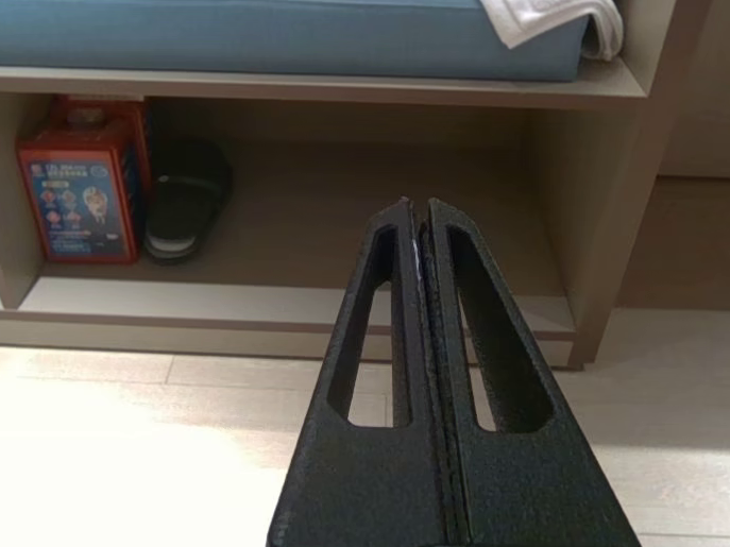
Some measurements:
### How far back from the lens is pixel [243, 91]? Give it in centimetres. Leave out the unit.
73.8

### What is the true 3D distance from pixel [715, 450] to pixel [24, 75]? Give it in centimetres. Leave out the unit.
93.9

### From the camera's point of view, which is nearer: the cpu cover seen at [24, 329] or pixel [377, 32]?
Not visible.

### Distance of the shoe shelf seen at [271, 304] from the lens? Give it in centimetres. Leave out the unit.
97.5

